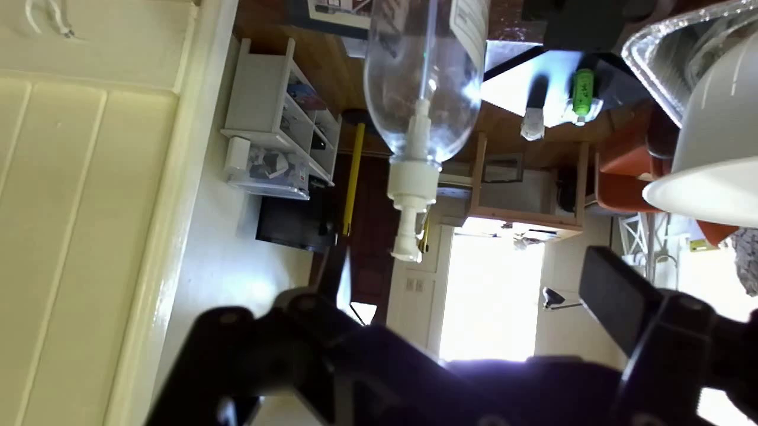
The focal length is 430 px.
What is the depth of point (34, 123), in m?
0.434
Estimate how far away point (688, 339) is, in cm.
9.4
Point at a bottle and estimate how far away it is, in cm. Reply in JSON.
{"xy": [427, 34], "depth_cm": 24.5}
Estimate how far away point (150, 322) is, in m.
0.387
